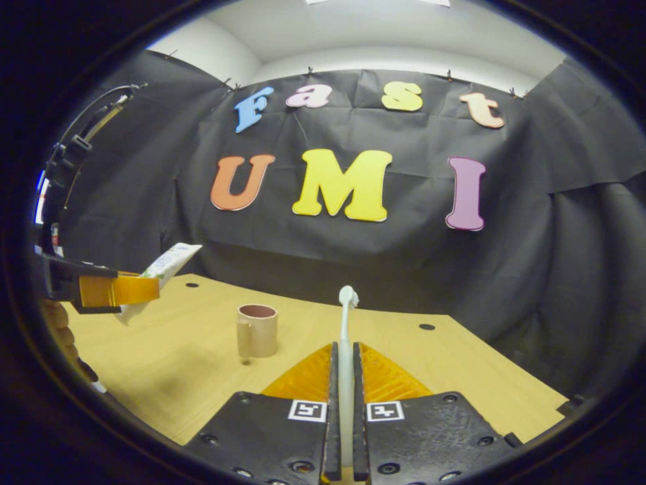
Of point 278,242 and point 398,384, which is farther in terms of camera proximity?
point 278,242

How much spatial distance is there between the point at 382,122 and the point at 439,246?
662mm

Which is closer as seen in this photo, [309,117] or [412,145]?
[412,145]

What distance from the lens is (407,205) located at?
0.725m

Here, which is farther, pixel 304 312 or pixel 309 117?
pixel 309 117

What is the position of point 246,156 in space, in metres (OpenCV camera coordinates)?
(-0.396, -0.486, 0.966)

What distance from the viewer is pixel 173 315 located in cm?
45.6

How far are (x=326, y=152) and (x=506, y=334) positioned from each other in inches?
44.61

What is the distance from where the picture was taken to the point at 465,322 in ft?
2.049

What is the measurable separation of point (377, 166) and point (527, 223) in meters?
0.654

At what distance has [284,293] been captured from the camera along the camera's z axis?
0.831 meters

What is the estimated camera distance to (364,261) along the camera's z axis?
2.475 ft

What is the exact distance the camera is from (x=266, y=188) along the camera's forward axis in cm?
89.2

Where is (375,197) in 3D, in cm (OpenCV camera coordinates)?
(19.2, -19.1, 76.6)

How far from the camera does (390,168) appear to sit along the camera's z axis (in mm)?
765

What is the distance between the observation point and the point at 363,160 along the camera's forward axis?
800 mm

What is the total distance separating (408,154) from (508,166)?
16.98 inches
